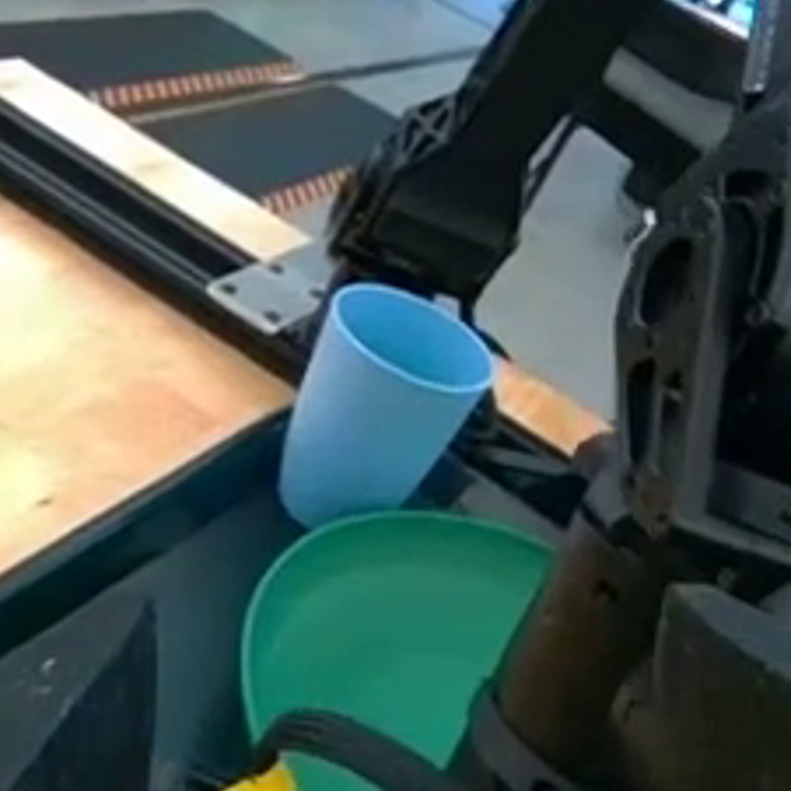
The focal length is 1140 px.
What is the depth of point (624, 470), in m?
0.210
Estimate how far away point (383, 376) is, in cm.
48.9
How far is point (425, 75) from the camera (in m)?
4.628
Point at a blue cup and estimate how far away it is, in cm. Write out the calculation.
Pixel: (383, 400)
Opposite edges: (298, 389), (450, 442)
Apparent span = sqrt((450 - 298)^2 + (442 - 389)^2) = 161 px
Actual span ≈ 7.4 cm
Depth = focal length * actual span / apparent span = 1140 * 7.4 / 161 = 52.4 cm
